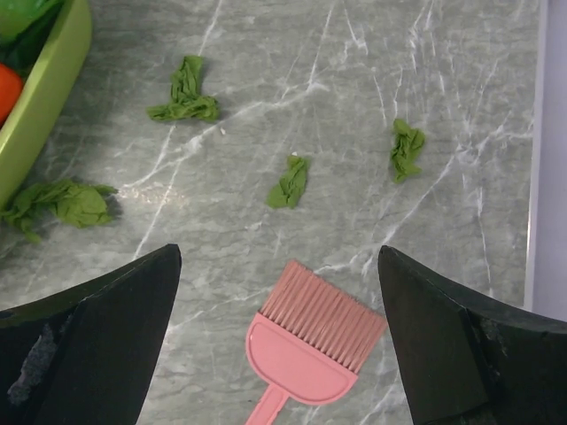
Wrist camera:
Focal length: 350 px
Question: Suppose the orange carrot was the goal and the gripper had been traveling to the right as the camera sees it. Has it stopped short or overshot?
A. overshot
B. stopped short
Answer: A.

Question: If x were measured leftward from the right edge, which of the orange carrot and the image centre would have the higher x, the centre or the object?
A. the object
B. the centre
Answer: A.

